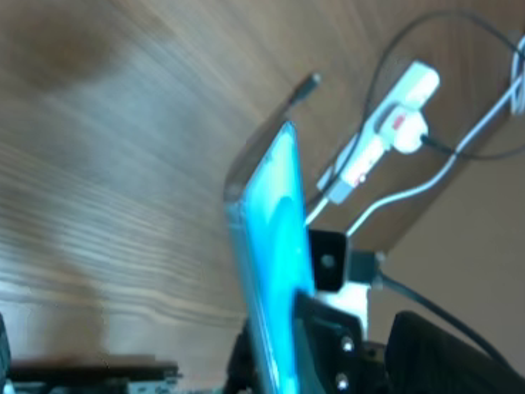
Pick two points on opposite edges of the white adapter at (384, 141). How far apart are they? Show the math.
Physical size ≈ 20.6 cm
Endpoints: (334, 202), (439, 76)
Size in the image = sqrt((439 - 334)^2 + (202 - 76)^2) = 164 px
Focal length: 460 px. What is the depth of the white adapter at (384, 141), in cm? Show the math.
Depth = focal length * physical size / size in the image = 460 * 20.6 / 164 = 57.8 cm
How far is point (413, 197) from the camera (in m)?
0.83
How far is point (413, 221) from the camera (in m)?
0.91
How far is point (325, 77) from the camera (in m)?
0.49
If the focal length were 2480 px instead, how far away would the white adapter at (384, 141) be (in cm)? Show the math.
Depth = focal length * physical size / size in the image = 2480 * 20.6 / 164 = 311.5 cm
